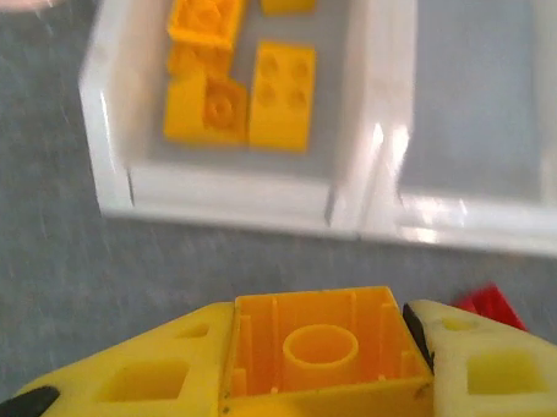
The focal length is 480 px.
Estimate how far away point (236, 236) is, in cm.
25.3
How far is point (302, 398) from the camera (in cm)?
7.2
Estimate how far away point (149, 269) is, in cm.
24.2
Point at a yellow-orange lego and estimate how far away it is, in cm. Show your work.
Location: (205, 103)
Edges: (167, 106), (247, 108)
Size in the image = √((247 - 167)² + (108 - 106)²) = 80 px
True size ≈ 4.0 cm
Depth = focal length · true size / size in the image = 480 · 4.0 / 80 = 24.0 cm
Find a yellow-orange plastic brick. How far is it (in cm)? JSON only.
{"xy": [327, 366], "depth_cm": 8.4}
